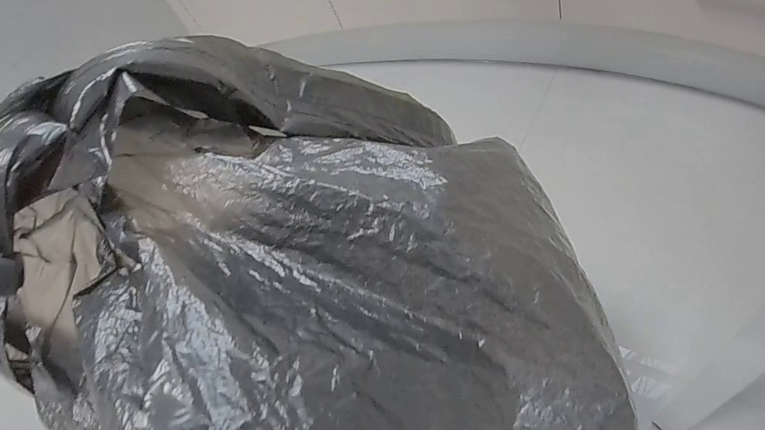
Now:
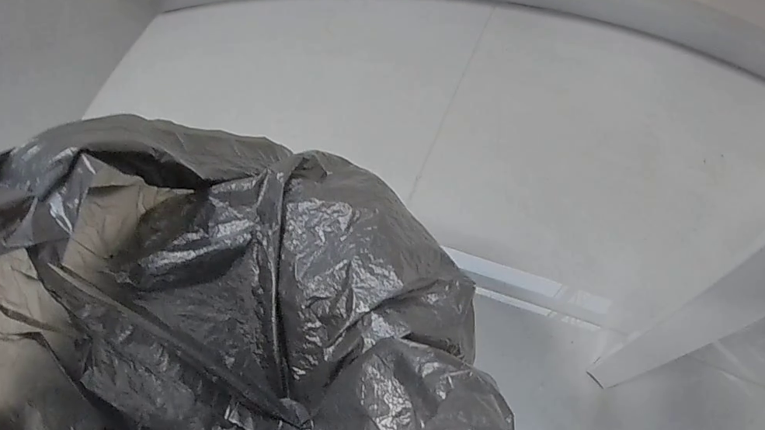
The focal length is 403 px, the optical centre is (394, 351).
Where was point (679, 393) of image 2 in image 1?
out of view
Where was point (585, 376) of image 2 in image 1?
[652, 429]
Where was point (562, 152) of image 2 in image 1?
[625, 205]
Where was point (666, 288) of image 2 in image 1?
[735, 338]
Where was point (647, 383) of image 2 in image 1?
out of view
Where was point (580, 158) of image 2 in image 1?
[643, 210]
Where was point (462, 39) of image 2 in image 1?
[527, 102]
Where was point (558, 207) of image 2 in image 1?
[622, 257]
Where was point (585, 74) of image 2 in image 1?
[646, 131]
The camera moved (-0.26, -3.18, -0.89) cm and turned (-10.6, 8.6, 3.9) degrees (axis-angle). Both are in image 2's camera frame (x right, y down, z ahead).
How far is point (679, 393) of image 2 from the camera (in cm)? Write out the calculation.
Same point in image 1: out of view, so can't triangulate
Depth ≈ 34.8 cm
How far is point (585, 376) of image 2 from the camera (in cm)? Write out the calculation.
Same point in image 1: (652, 429)
Lens distortion: too large to triangulate
Depth ≈ 36.9 cm
